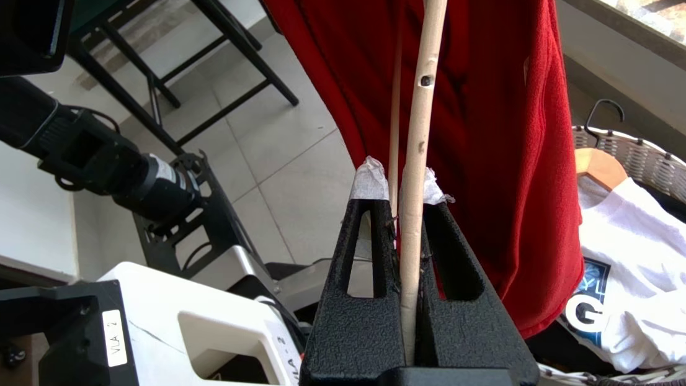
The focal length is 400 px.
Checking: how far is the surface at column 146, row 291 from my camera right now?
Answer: 32.0 centimetres.
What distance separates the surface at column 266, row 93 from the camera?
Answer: 142.6 centimetres.
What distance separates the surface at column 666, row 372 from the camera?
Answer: 41.5 centimetres.
